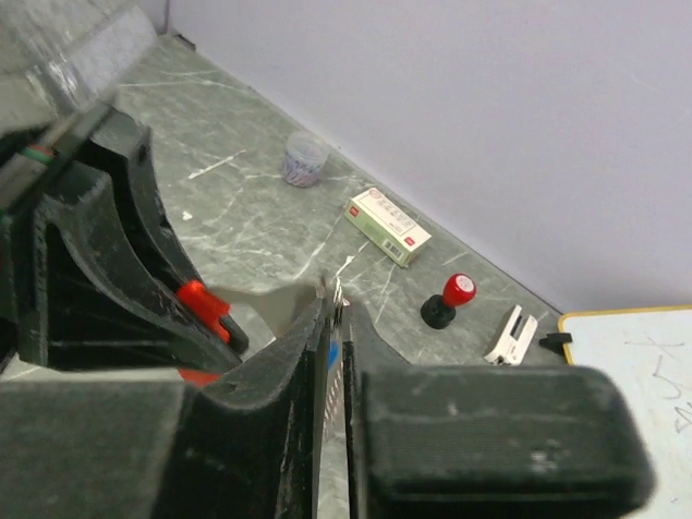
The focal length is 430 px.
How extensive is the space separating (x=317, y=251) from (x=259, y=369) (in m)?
0.464

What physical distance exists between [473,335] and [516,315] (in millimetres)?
65

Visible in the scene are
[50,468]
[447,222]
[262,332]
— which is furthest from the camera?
[447,222]

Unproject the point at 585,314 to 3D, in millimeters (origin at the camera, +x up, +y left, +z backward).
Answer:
(-76, -330, -581)

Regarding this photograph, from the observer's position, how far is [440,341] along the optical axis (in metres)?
0.530

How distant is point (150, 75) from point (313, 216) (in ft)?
1.119

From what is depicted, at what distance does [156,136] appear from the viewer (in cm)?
57.4

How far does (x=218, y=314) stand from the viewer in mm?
181

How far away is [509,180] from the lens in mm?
600

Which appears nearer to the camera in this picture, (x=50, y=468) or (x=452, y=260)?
(x=50, y=468)

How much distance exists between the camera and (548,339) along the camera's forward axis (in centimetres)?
56.5

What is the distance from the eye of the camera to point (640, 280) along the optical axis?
0.581m

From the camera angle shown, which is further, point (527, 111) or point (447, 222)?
point (447, 222)

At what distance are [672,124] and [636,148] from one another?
0.041 m

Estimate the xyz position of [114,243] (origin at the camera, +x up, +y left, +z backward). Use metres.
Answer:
(0.005, 0.075, -0.139)

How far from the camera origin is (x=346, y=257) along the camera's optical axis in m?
0.560

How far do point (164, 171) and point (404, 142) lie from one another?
34.4 centimetres

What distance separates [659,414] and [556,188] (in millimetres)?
301

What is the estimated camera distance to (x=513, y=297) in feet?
2.069

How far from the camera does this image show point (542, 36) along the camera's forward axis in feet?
1.593

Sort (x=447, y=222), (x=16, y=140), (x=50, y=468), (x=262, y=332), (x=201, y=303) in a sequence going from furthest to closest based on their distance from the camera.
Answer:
(x=447, y=222) → (x=262, y=332) → (x=201, y=303) → (x=16, y=140) → (x=50, y=468)

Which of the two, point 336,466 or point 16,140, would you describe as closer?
point 16,140

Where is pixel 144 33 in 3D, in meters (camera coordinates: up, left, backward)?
(0.051, 0.046, -0.097)
